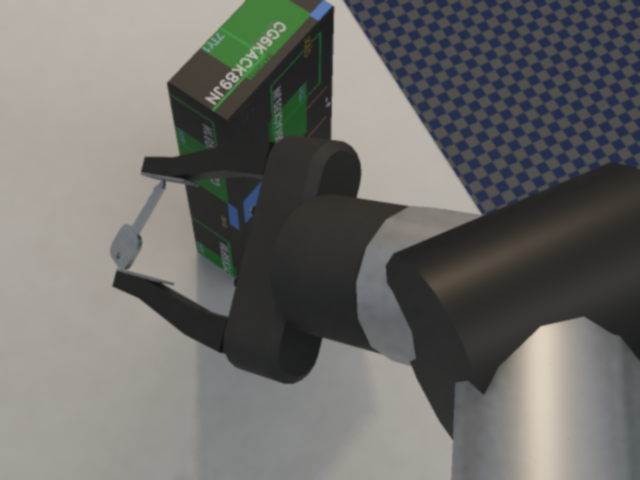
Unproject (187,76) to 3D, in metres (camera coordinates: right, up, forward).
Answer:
(-0.068, 0.084, 0.662)

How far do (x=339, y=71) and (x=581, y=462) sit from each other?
21.15 inches

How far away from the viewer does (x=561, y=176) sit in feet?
5.353

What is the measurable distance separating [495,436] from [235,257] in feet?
1.307

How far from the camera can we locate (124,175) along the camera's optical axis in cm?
86.2

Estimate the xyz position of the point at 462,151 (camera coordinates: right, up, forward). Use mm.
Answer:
(183, 114, 1648)

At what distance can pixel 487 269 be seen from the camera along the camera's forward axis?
1.459 ft

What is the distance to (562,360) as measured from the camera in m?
0.429

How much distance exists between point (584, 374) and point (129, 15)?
0.583 metres

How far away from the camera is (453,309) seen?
1.435 ft

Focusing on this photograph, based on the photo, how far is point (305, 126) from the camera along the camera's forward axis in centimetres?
75.2

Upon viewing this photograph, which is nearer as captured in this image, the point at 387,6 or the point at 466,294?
the point at 466,294

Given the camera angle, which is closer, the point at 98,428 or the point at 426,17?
the point at 98,428

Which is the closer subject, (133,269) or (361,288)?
(361,288)

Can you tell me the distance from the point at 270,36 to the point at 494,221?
9.70 inches

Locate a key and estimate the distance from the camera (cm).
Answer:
[130,234], 68.6 cm

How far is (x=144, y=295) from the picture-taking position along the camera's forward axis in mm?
658

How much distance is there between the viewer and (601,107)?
5.509ft
